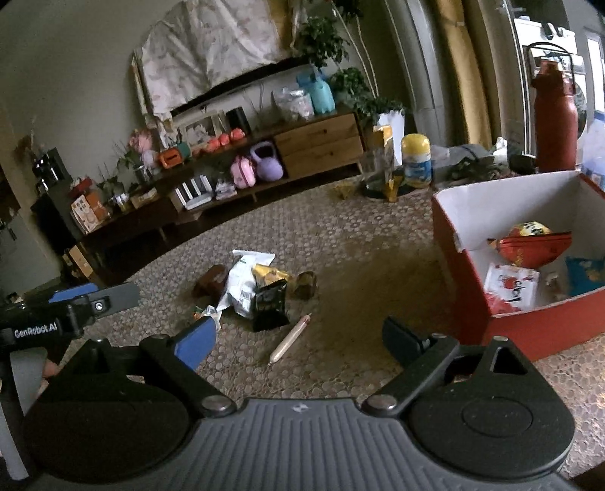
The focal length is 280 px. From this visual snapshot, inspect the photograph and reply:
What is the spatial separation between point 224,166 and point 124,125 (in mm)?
966

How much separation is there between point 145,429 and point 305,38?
5.912 feet

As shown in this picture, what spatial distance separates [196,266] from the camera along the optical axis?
0.595 m

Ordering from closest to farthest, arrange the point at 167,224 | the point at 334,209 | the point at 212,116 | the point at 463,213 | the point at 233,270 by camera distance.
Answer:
the point at 463,213, the point at 233,270, the point at 334,209, the point at 212,116, the point at 167,224

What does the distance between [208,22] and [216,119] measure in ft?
2.397

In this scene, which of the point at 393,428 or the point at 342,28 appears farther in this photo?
the point at 342,28

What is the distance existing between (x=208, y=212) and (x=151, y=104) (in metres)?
0.953

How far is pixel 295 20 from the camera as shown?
1300 millimetres

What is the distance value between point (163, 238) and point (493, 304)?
2.207m

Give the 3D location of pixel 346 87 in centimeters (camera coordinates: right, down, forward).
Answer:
(28.6, -102.1, 153.4)

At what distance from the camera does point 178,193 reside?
1894 mm

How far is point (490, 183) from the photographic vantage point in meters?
0.308

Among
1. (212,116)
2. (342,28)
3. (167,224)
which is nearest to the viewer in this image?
(342,28)

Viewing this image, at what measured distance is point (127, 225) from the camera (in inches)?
77.51

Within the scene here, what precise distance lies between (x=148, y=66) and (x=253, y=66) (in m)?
0.772

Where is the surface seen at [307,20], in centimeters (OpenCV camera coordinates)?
(4.5, -140.9, 129.2)

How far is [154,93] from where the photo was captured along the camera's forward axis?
153.6cm

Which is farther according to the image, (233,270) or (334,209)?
(334,209)

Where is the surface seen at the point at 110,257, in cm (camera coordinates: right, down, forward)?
(-178.1, 5.2, 223.8)

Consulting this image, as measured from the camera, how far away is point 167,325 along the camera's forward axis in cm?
46.3

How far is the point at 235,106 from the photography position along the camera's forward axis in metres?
1.785

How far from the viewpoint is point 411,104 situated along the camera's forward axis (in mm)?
1505

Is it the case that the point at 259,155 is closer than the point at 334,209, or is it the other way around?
the point at 334,209
